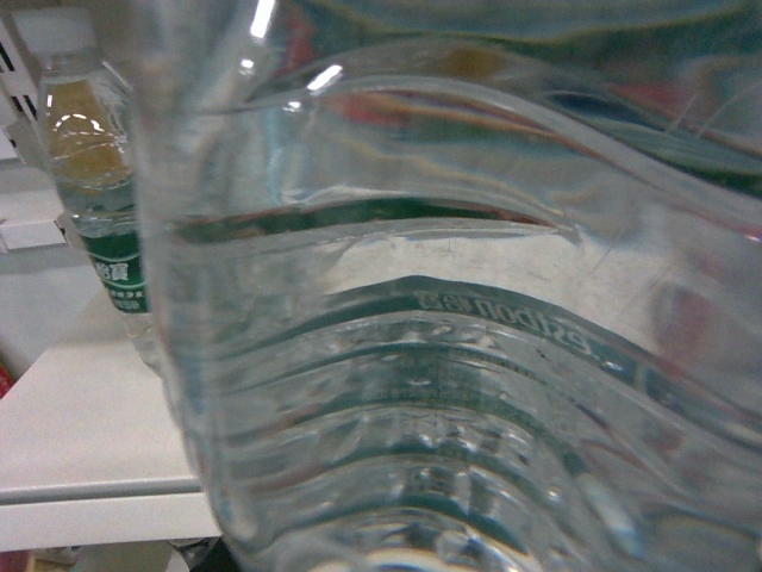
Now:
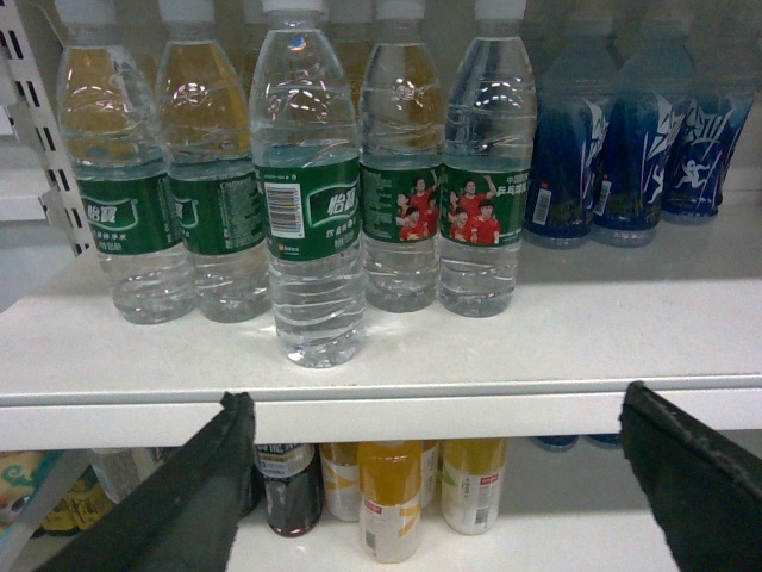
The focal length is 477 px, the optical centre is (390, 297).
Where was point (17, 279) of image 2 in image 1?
[48, 302]
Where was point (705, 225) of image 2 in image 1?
out of view
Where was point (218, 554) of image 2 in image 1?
on the gripper
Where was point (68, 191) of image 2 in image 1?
hidden
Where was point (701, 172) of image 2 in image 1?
out of view
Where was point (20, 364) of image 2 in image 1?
[49, 441]
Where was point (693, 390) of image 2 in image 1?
out of view
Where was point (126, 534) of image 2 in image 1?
on the gripper
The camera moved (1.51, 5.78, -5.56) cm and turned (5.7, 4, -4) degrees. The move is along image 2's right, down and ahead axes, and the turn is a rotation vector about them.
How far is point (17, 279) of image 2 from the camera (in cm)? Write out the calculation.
Same point in image 1: (48, 302)
Lens distortion: small
Corrected for the turn = (48, 302) rotated by (-5.7, -4, 4) degrees = (-8, 325)
Parallax in y = 325 − 279 = 46 px
Pixels from centre = 325 − 297 = 28 px
Depth = (focal length × move down − pixels from centre × move ahead) ÷ parallax = (477 × 5.78 − 28 × (-5.56)) ÷ 46 = (2757.06 − (-155.68)) ÷ 46 = 2912.74 ÷ 46 = 63.3 cm
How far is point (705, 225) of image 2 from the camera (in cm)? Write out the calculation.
Same point in image 1: out of view, so can't triangulate
Depth ≈ 54.8 cm
